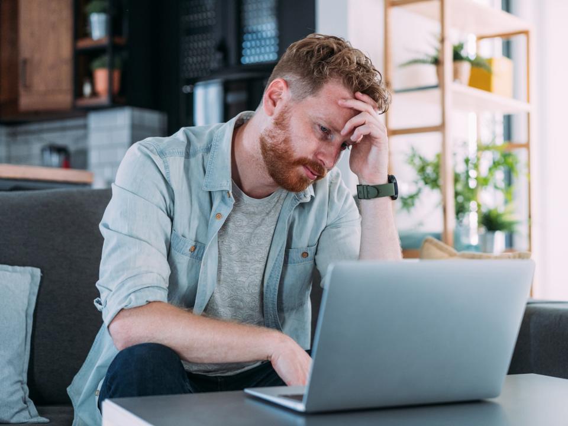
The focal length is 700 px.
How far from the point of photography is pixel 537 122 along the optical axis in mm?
5133

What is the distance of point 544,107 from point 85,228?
4.14 metres

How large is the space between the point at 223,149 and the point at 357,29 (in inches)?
82.0

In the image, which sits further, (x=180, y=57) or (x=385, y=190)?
(x=180, y=57)

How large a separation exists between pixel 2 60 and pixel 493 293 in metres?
5.45

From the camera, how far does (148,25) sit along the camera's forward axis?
5230 millimetres

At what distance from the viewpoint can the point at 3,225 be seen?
173 centimetres

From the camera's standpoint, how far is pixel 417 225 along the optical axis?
381 cm

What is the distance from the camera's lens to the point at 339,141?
61.2 inches

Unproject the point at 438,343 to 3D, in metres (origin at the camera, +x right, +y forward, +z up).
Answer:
(0.20, 0.90, -0.17)

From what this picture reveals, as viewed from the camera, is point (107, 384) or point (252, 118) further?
point (252, 118)

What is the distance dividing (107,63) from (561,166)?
131 inches

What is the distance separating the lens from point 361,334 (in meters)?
0.85

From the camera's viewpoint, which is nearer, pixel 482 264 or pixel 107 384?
pixel 482 264

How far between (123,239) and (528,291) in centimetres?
75

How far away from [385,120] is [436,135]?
825 mm

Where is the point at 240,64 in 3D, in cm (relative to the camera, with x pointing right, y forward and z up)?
(-30, 475, 101)

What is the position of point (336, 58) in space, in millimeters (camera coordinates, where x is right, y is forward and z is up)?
(115, 1524, 337)

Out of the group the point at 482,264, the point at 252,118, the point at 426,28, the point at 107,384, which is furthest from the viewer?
the point at 426,28

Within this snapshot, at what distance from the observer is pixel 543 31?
509cm

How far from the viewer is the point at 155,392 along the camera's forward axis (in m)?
1.06

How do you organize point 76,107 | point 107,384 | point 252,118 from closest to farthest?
point 107,384 < point 252,118 < point 76,107

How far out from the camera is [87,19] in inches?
204
